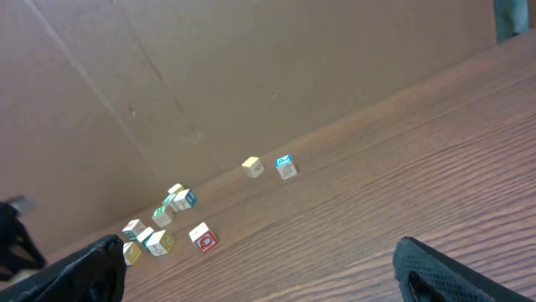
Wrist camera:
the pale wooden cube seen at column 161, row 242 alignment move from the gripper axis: left by 18.3 centimeters, down by 26.8 centimeters
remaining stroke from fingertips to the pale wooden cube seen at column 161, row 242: 28.7 centimeters
